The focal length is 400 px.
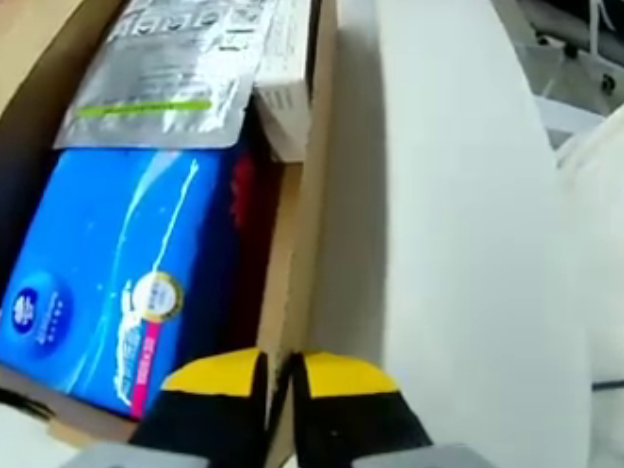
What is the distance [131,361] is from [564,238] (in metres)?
0.225

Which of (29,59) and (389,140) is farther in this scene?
(389,140)

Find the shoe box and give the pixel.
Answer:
[293, 268]

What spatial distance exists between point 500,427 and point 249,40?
0.229 m

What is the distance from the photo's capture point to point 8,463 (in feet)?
0.501

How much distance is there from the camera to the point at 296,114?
0.614 feet

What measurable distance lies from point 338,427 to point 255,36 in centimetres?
18.0

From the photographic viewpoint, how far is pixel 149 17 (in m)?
0.204

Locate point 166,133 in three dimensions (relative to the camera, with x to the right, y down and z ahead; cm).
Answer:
(-6.5, -4.4, 16.4)

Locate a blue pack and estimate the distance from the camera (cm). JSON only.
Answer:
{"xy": [121, 268], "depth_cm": 14.0}

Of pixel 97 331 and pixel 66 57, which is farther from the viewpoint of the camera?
pixel 66 57

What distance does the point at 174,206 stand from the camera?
15.1 cm

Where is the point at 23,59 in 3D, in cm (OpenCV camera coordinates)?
(-16.1, -9.3, 16.3)

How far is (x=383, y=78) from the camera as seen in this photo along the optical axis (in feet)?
0.839

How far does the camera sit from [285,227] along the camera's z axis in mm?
208

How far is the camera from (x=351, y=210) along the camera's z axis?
0.703 ft

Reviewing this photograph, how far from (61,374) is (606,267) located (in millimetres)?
276

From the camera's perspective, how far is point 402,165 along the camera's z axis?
0.225 metres

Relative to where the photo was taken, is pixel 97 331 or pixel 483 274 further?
pixel 483 274
